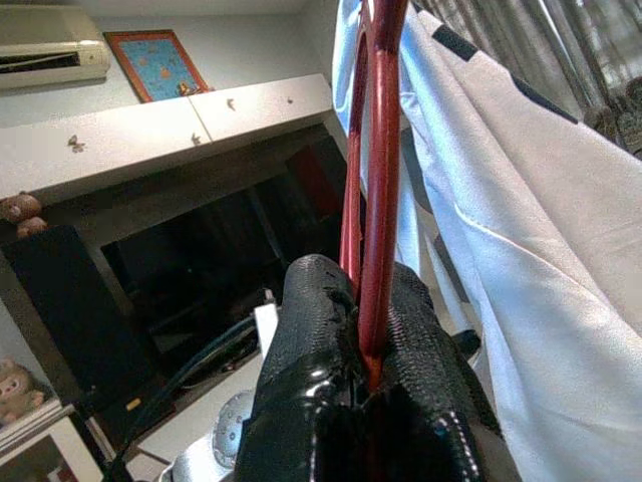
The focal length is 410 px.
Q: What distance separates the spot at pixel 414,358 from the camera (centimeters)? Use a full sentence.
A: Seen from the camera, the spot at pixel 414,358 lies at a depth of 5.9 centimeters.
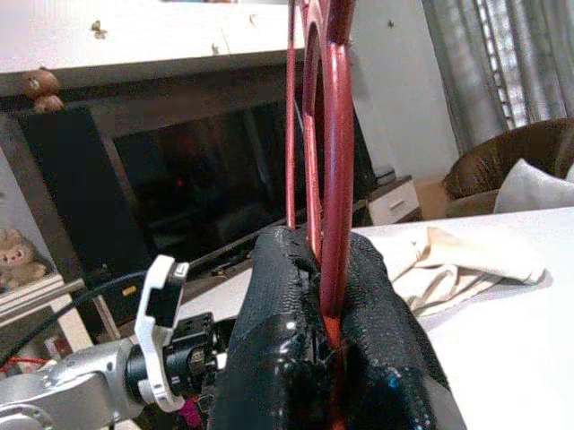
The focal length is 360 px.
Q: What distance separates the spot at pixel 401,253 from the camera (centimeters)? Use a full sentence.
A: Seen from the camera, the spot at pixel 401,253 lies at a depth of 59.1 centimeters.
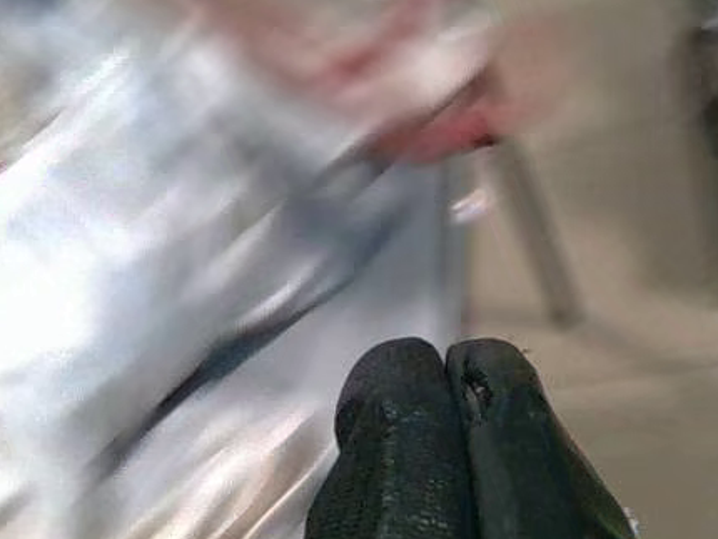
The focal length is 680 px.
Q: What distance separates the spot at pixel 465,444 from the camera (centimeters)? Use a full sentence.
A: Seen from the camera, the spot at pixel 465,444 lies at a depth of 7.1 centimeters.
